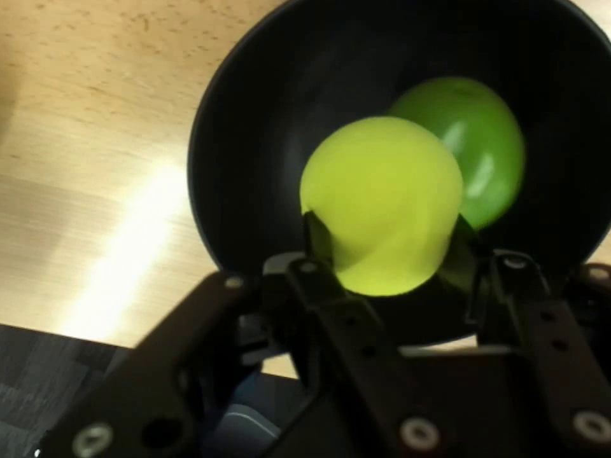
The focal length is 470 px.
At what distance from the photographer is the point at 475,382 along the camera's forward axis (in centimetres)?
8.7

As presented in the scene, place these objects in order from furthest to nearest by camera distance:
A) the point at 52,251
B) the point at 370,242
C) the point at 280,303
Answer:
the point at 52,251
the point at 370,242
the point at 280,303

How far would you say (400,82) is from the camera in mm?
218

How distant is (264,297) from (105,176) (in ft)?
0.582

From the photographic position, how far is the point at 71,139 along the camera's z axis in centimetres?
25.0

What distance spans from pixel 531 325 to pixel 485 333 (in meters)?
0.025

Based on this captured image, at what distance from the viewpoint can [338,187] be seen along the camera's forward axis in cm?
15.4

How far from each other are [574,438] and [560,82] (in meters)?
0.162

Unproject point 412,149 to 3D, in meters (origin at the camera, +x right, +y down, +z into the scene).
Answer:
(0.034, -0.025, 0.149)

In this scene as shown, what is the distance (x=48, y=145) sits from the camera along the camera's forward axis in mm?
253

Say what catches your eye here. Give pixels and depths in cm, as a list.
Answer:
- shiny green fruit [491,147]: 18.0 cm
- yellow ball [382,184]: 14.9 cm

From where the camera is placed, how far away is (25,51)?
0.748ft

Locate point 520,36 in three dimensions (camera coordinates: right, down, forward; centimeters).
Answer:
(8.7, -7.7, 18.6)

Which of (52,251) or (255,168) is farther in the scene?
(52,251)

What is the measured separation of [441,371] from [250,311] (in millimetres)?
46

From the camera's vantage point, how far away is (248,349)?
0.384ft

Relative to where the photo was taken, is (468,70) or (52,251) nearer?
(468,70)

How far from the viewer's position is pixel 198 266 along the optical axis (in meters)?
0.286
